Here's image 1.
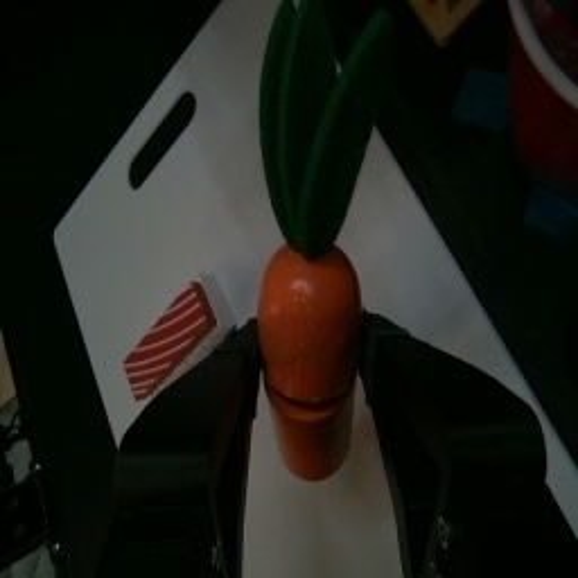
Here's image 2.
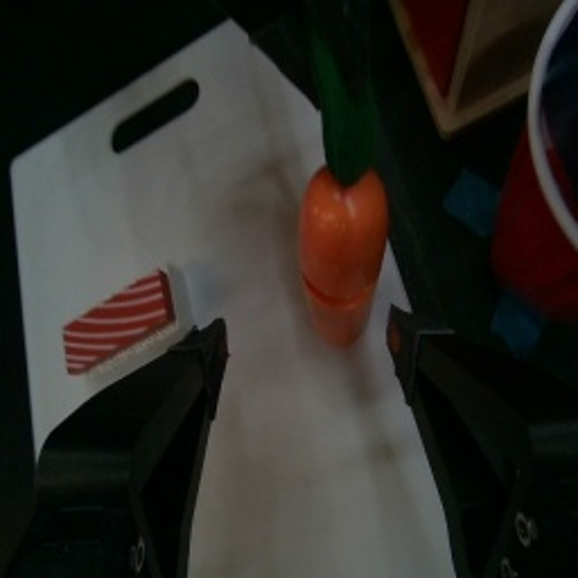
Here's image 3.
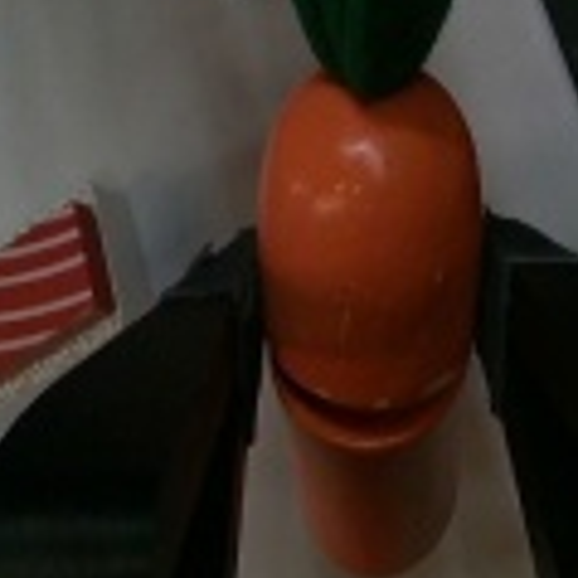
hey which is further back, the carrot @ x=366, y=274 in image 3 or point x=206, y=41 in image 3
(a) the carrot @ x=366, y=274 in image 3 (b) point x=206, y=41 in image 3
b
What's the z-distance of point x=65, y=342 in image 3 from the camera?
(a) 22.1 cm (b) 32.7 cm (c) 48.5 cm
a
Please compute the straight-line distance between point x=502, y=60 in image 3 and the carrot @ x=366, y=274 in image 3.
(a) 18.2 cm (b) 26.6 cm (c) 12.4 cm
c
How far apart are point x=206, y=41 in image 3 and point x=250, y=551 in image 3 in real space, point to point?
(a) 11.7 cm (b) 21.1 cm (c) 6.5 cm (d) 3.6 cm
a
